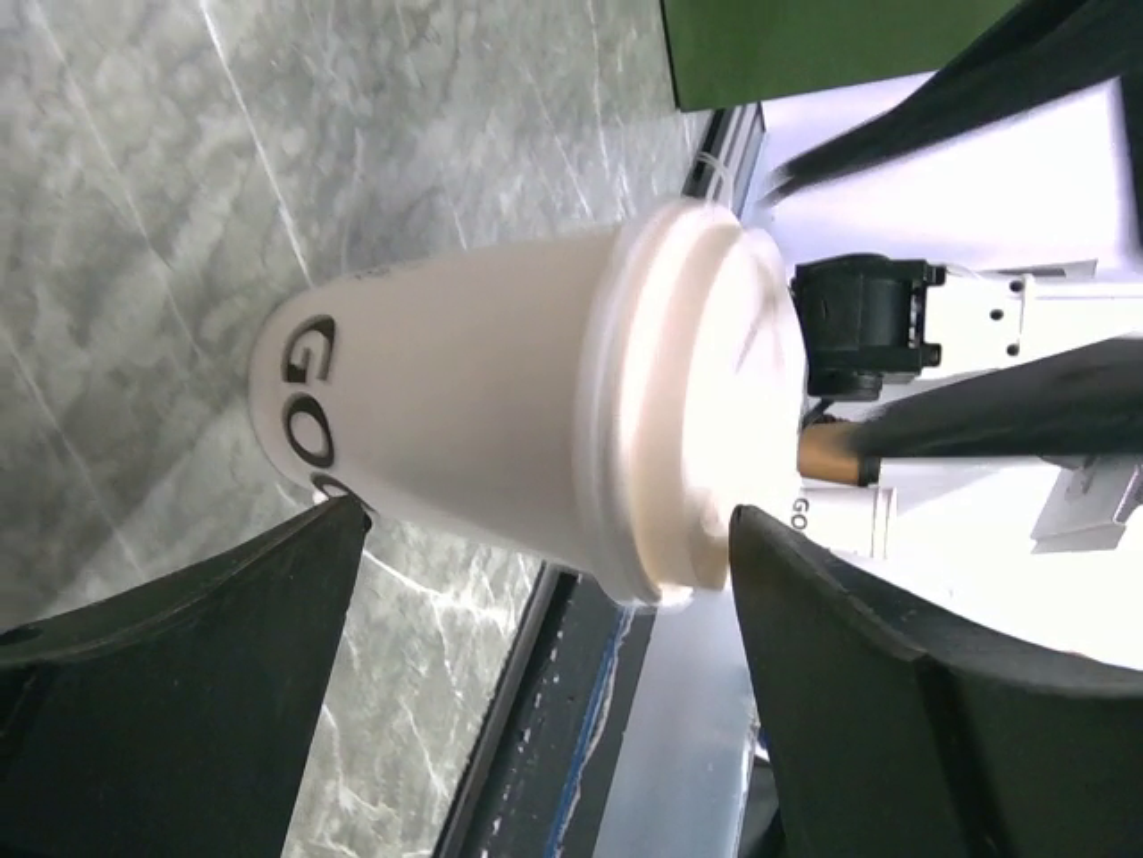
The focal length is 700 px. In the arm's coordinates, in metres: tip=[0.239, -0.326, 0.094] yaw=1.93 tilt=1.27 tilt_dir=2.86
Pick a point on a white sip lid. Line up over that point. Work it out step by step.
White sip lid: pixel (692, 383)
Where the gripper would land: (470, 511)
Gap right in the picture ~ -0.013 m, ignoring height (the point only appears right of the landing spot because of the viewpoint)
Gap up in the picture ~ 0.026 m
Picture right, in the arm's axes = (cos(yaw), sin(yaw)) = (cos(1.93), sin(1.93)) = (-0.352, 0.936)
Picture up, in the arm's axes = (-sin(yaw), cos(yaw)) = (-0.936, -0.352)
Move = gap right * picture right + gap up * picture up = -0.013 * (-0.352, 0.936) + 0.026 * (-0.936, -0.352) = (-0.020, -0.021) m
Goal = tip + move = (0.239, -0.326) + (-0.020, -0.021) = (0.219, -0.347) m
Length of the move = sqrt((-0.020)**2 + (-0.021)**2) = 0.029 m
Already lined up (within 0.02 m)? 0.029 >= 0.02, so no
